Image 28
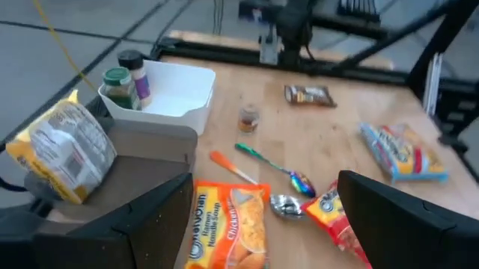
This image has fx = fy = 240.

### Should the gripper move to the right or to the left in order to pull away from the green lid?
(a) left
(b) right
(b)

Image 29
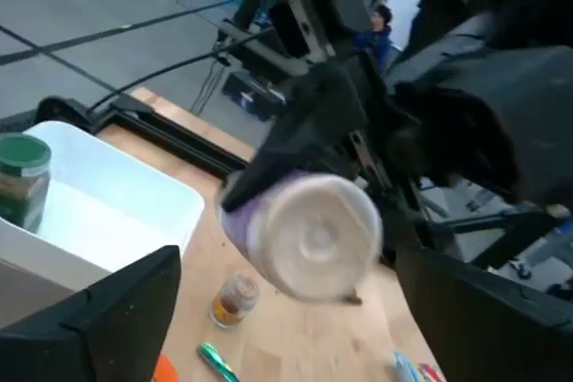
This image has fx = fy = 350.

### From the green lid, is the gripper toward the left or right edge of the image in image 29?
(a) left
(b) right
(b)

